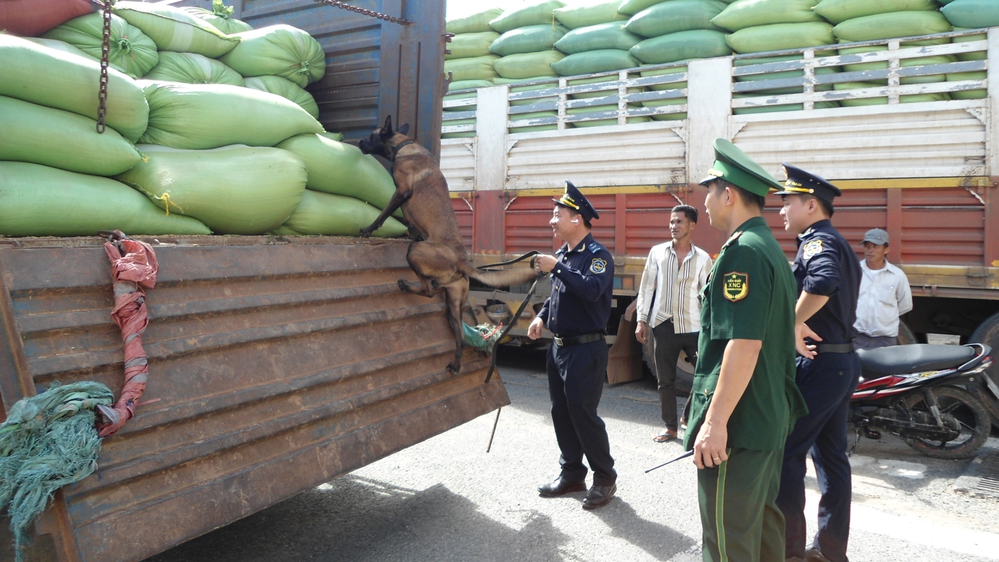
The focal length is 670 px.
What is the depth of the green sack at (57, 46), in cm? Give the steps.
Edge pixels: (24, 38), (98, 60)
Real span ≈ 30.7 cm
Span in the image = √((98 - 24)² + (60 - 38)²) = 77 px
Distance from the camera = focal length · real span / span in the image = 670 · 30.7 / 77 = 267.1 cm
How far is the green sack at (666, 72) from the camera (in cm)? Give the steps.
Edge pixels: (640, 73), (687, 69)
Real span ≈ 39.8 cm
Span in the image = √((687 - 640)² + (73 - 69)²) = 47 px
Distance from the camera = focal length · real span / span in the image = 670 · 39.8 / 47 = 567.4 cm
